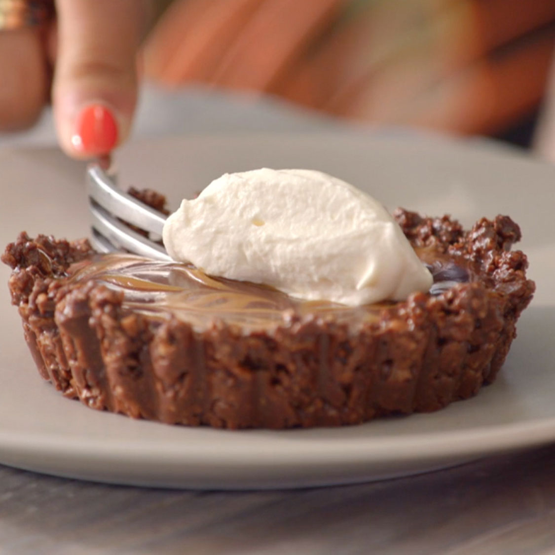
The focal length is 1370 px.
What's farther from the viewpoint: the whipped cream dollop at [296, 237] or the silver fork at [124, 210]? The silver fork.
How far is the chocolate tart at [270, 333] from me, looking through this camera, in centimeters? 25.0 centimeters.
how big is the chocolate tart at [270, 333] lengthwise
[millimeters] 92 millimeters.
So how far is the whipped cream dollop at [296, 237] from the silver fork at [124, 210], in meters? 0.062 meters.
